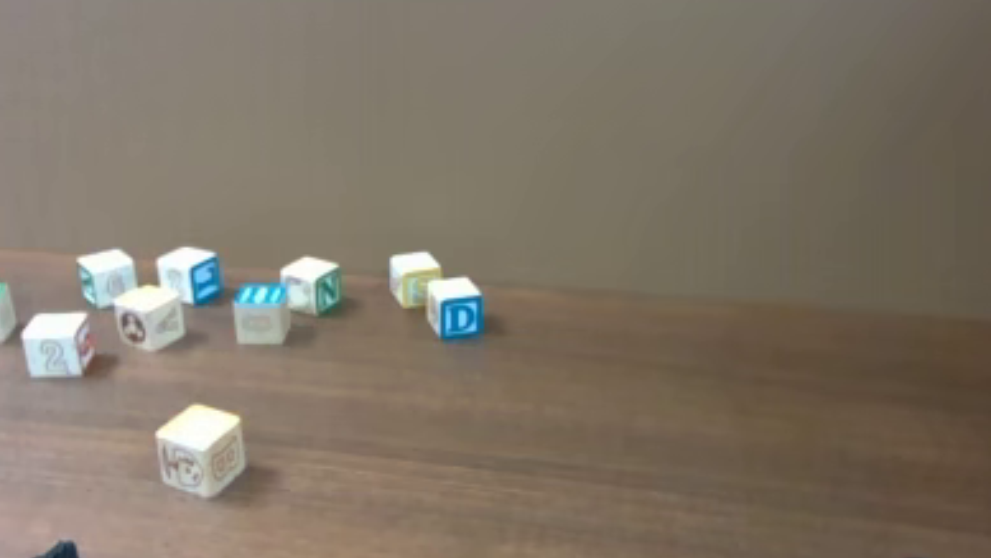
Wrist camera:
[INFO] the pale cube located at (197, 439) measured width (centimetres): 3.9
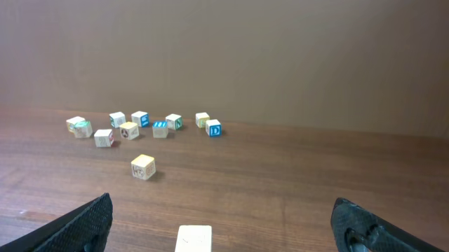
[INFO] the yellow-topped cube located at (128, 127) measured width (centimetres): 3.9
